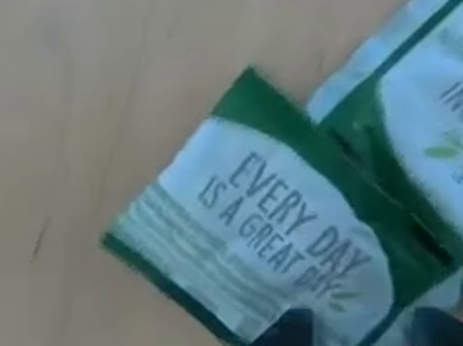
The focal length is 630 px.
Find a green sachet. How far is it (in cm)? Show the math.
Pixel: (264, 233)
Endpoints: (219, 337), (360, 175)
Size in pixels = sqrt((360 - 219)**2 + (337 - 175)**2) = 215 px
Real size ~ 3.7 cm
Distance = focal length * real size / size in pixels = 630 * 3.7 / 215 = 10.8 cm
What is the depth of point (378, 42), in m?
0.103
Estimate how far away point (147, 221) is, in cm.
10.8
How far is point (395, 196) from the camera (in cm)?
10.5
